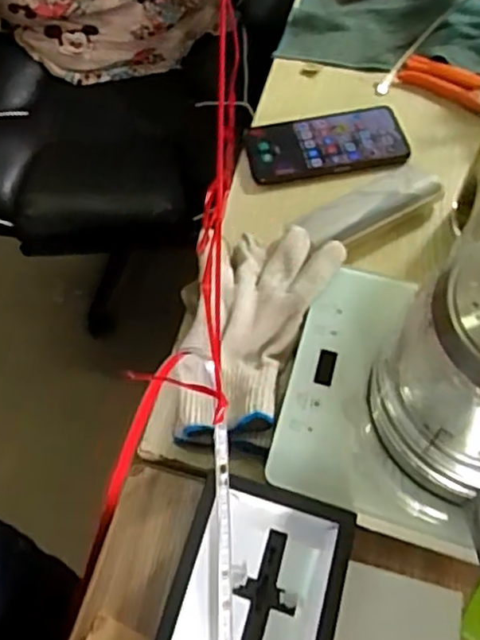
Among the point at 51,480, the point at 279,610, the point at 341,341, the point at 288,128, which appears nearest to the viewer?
the point at 279,610

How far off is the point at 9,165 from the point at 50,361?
0.52 meters

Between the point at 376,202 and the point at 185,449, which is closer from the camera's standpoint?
the point at 185,449

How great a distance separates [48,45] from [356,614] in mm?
1032

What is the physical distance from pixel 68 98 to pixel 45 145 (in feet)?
0.41

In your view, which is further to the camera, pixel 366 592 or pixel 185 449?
pixel 185 449

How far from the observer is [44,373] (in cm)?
140.8

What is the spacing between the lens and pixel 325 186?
0.63 m

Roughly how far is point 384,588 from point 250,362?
7.20 inches

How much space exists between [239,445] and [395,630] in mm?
156

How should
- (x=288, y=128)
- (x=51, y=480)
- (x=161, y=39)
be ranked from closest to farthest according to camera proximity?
1. (x=288, y=128)
2. (x=161, y=39)
3. (x=51, y=480)

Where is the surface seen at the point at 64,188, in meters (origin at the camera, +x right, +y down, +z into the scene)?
(-0.296, -0.221, 1.032)

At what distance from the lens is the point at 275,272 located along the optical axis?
1.752ft

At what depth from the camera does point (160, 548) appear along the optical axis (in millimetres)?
497

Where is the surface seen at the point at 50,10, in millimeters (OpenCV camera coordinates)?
(-333, -543, 1039)

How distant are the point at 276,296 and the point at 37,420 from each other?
3.254 ft

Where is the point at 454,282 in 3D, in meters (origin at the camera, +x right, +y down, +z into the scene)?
(0.121, -0.022, 0.367)

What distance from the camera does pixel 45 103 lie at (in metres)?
1.09

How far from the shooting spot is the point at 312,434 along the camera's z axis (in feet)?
1.56

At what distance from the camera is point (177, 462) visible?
0.51 meters

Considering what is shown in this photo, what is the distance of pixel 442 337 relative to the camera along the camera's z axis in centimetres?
36.3

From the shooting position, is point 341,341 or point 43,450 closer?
point 341,341

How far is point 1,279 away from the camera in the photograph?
4.853 ft
